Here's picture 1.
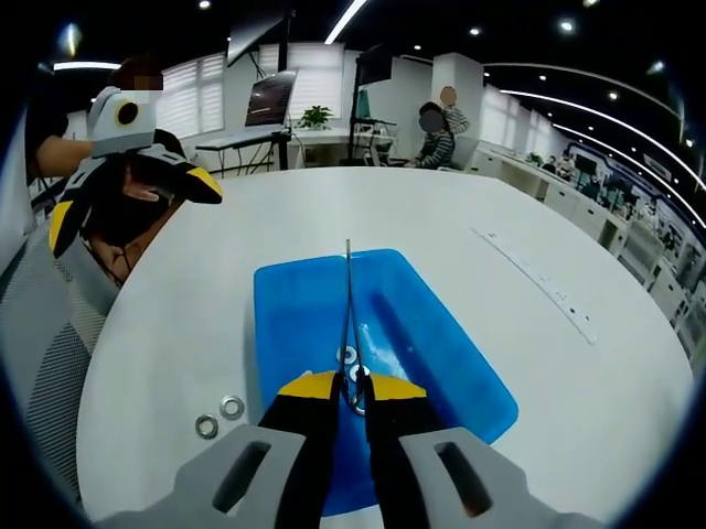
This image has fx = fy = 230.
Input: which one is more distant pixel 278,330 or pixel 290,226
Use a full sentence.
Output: Between pixel 278,330 and pixel 290,226, the greater distance from the camera belongs to pixel 290,226.
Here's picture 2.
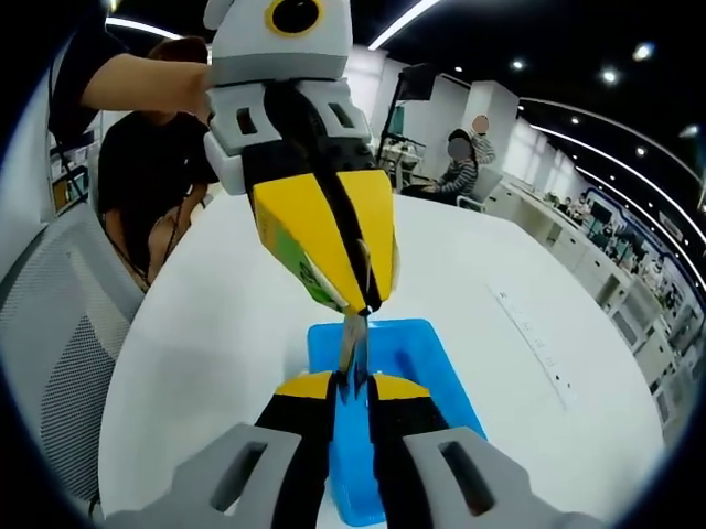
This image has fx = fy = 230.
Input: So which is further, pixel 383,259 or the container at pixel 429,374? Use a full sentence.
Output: Of pixel 383,259 and the container at pixel 429,374, the more remote from the camera is the container at pixel 429,374.
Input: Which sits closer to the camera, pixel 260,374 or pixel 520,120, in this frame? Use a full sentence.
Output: Between pixel 260,374 and pixel 520,120, the one that comes first in depth is pixel 260,374.
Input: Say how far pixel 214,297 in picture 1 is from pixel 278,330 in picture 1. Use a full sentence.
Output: Going straight from pixel 214,297 in picture 1 to pixel 278,330 in picture 1 covers 8.9 cm.
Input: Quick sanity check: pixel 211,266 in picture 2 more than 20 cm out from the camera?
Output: yes
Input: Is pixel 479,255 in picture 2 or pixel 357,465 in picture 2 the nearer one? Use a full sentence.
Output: Of pixel 479,255 in picture 2 and pixel 357,465 in picture 2, nearest the camera position is pixel 357,465 in picture 2.
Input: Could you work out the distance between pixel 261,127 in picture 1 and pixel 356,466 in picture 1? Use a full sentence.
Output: Pixel 356,466 in picture 1 lies at a distance from pixel 261,127 in picture 1 of about 95.8 cm.
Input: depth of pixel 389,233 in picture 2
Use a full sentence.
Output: The camera sees pixel 389,233 in picture 2 at a depth of 7.7 cm.
